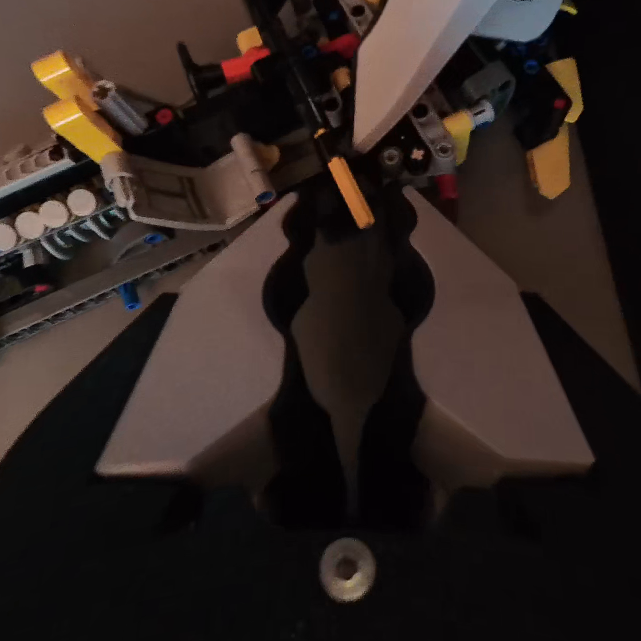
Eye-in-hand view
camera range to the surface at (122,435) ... 74 millimeters
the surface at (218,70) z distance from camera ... 146 millimeters
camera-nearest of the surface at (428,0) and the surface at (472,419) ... The surface at (472,419)
